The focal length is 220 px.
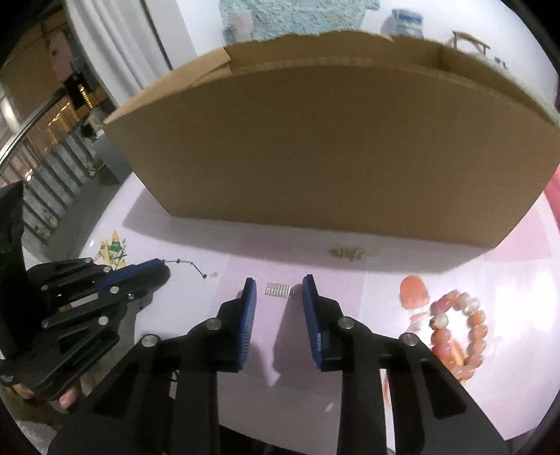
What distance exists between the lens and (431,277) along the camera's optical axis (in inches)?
4.41

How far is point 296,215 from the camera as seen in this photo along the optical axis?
0.140m

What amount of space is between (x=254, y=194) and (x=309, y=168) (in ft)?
0.140

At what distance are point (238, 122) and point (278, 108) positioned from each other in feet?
0.067

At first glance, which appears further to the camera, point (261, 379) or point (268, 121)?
point (261, 379)

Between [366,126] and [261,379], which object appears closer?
[366,126]

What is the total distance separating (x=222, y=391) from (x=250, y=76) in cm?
16.1

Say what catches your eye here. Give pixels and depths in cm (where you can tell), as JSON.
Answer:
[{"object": "cardboard box", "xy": [333, 140], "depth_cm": 8.2}, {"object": "small silver rectangular charm", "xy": [278, 289], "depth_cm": 13.3}, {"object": "gold chain", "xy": [352, 252]}, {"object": "pink bead bracelet", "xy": [459, 326]}]

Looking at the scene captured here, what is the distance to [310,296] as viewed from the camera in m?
0.097

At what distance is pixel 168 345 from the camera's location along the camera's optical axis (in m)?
0.067

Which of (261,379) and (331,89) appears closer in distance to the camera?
(331,89)

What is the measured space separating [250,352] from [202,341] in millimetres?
56

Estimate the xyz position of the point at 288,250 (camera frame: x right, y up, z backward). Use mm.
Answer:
(7, -13, -147)

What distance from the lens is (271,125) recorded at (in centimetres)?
8.3

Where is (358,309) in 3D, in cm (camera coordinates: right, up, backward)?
(4.8, -4.6, -11.5)

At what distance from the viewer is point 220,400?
0.098m

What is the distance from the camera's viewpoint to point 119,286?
0.114 metres

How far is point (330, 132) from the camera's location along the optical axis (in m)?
0.079
